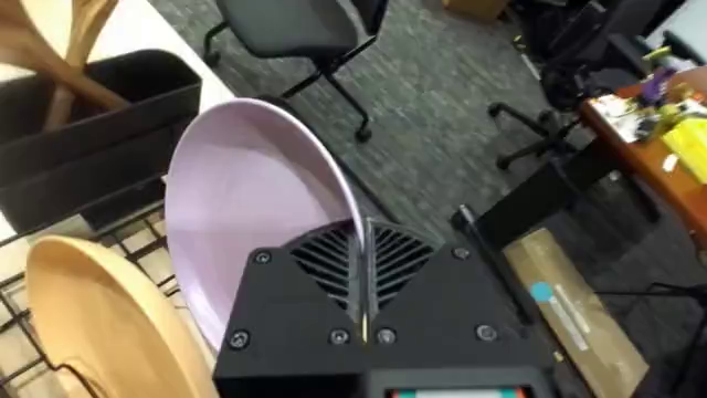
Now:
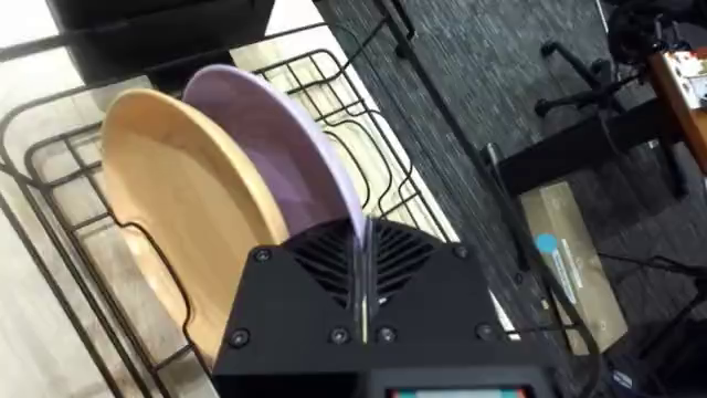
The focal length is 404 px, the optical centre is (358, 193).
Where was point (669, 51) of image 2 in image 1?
[595, 97]
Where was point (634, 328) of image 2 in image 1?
[654, 363]
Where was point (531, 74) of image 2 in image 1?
[486, 134]
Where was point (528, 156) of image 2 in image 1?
[499, 210]
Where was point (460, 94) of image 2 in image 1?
[423, 164]
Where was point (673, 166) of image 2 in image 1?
[640, 193]
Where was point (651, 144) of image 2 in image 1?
[612, 176]
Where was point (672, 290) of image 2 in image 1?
[678, 316]
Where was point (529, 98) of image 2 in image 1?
[489, 157]
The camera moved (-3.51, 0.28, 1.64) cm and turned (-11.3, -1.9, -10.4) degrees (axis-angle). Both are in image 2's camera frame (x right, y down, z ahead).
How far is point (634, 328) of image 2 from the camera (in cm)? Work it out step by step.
Same point in image 1: (654, 363)
Lens distortion: small
Corrected for the turn = (654, 363) rotated by (11.3, 1.9, 10.4) degrees = (625, 326)
Disparity in x = 625 - 634 = -9 px, too small to triangulate
Depth ~ 185.0 cm
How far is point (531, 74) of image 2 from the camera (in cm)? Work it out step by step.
Same point in image 1: (486, 134)
Lens distortion: small
Corrected for the turn = (486, 134) rotated by (11.3, 1.9, 10.4) degrees = (524, 76)
Disparity in x = 524 - 531 = -7 px, too small to triangulate
Depth ~ 196.1 cm
